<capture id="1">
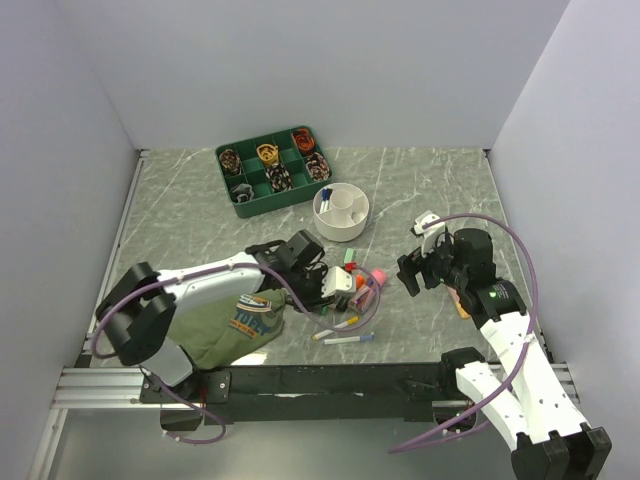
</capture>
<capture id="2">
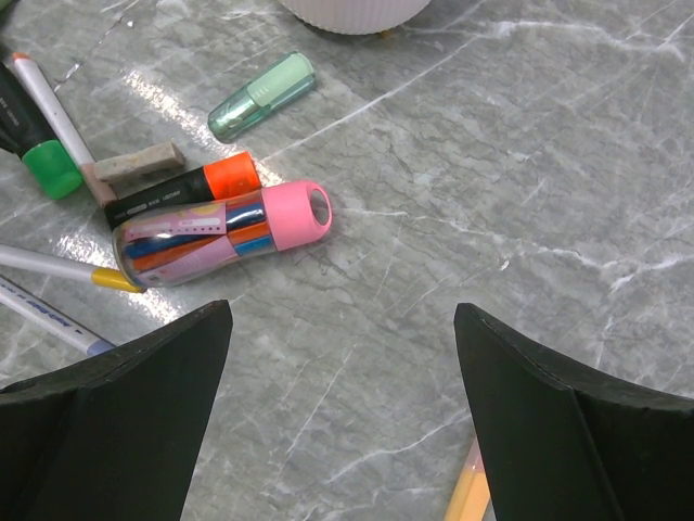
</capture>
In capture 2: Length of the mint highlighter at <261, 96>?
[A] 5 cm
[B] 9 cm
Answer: [B]
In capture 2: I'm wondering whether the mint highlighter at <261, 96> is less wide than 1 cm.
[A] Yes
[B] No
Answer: [B]
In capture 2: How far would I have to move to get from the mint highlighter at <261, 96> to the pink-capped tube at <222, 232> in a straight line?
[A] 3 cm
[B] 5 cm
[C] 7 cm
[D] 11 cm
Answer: [D]
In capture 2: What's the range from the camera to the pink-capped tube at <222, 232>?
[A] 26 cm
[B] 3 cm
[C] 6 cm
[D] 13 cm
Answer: [A]
